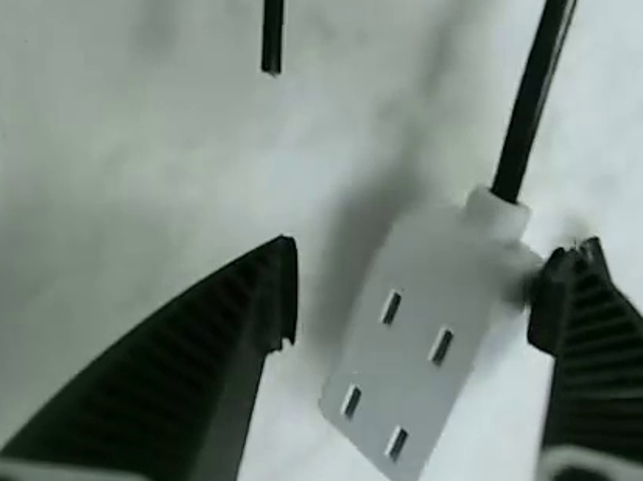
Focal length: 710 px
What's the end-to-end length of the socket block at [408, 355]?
2.5 inches or so.
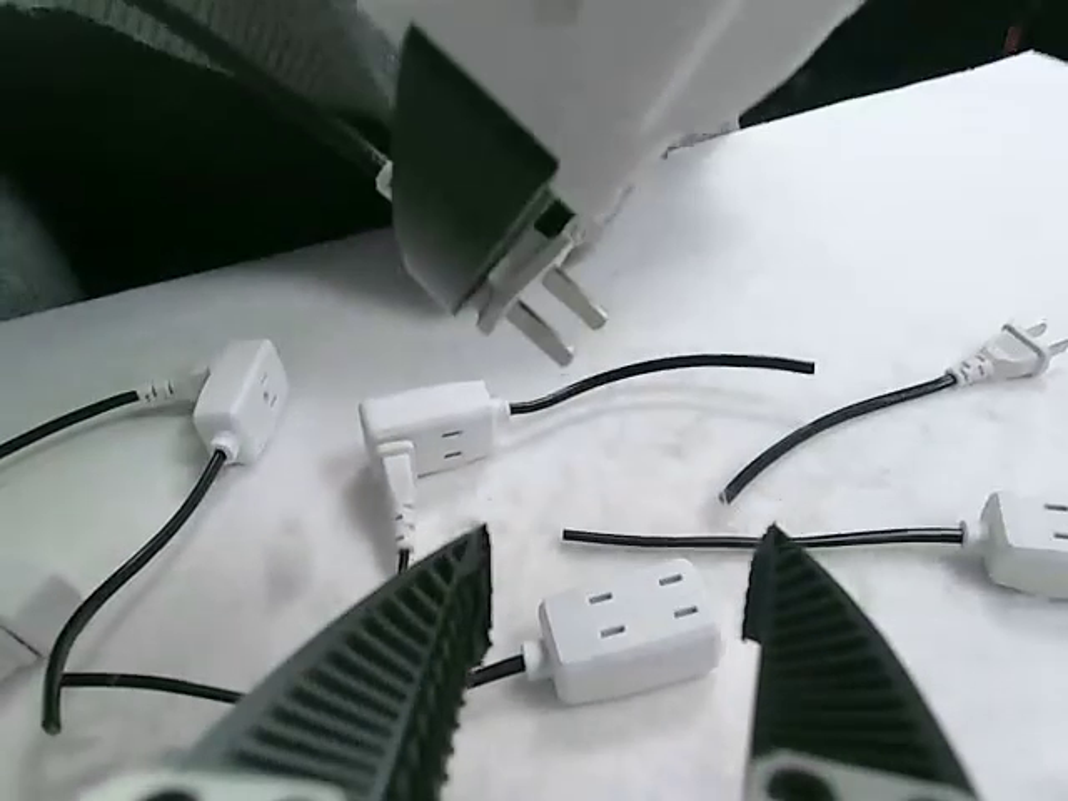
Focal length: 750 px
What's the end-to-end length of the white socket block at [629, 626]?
2.0 inches or so.
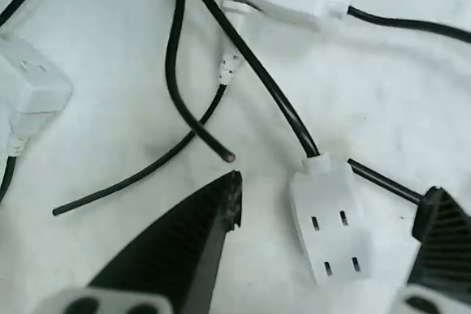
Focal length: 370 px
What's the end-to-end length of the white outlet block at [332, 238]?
2.3 inches or so.
